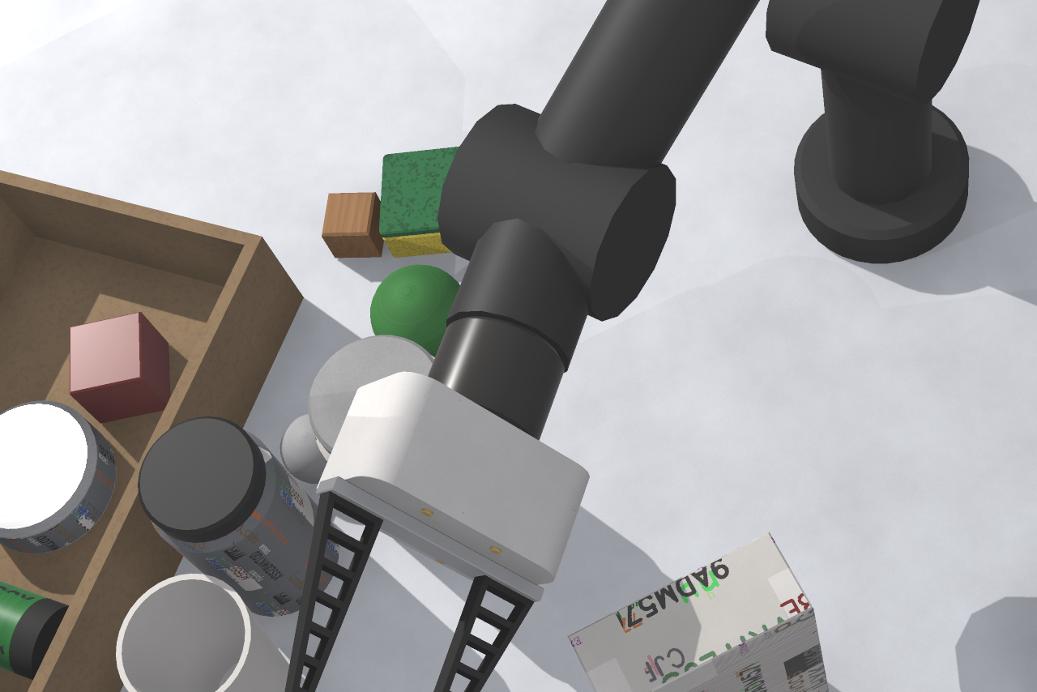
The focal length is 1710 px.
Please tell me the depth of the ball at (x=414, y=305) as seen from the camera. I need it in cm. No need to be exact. 95 cm
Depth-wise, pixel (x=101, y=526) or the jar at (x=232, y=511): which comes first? the jar at (x=232, y=511)
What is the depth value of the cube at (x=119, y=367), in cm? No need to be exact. 98 cm
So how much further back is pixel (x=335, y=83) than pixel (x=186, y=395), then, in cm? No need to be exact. 17 cm
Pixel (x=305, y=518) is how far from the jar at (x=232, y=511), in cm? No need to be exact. 7 cm
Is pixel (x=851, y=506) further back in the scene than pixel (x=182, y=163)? no
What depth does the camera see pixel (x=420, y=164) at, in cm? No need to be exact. 102 cm
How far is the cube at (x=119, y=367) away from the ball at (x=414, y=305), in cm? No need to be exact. 18 cm
